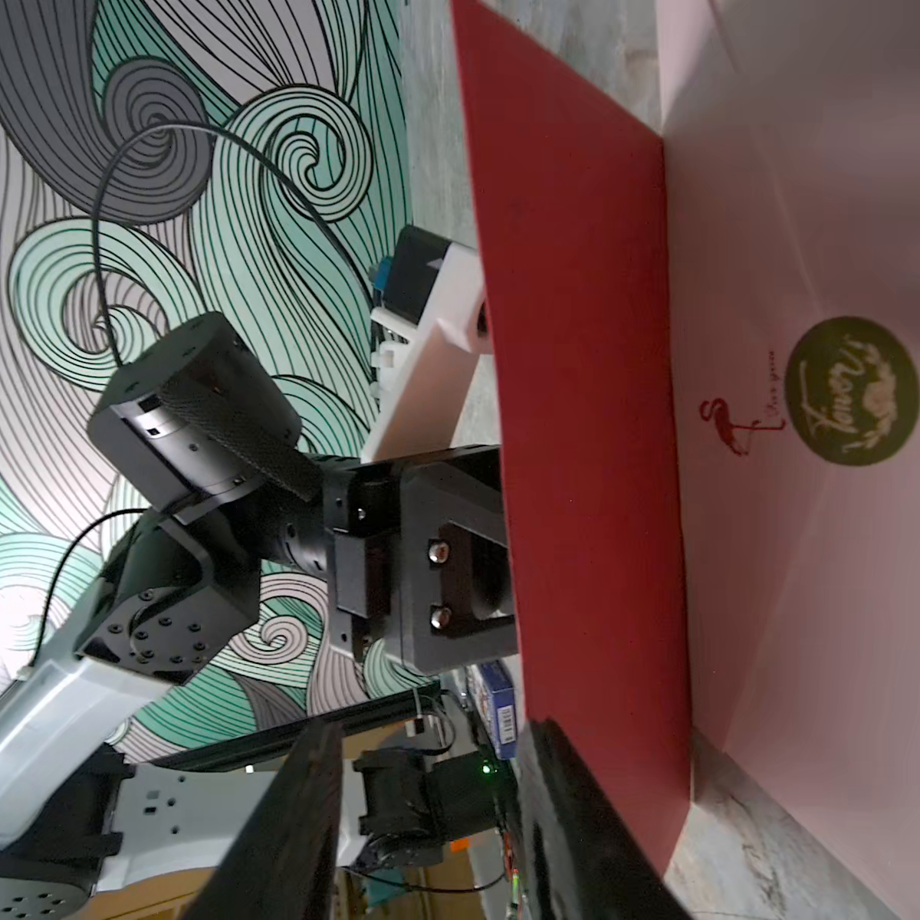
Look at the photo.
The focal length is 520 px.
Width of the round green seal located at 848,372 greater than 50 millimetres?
nope
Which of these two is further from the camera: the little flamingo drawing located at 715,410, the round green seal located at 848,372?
It would be the little flamingo drawing.
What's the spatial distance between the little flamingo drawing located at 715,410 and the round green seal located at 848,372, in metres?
I get 0.041 metres.
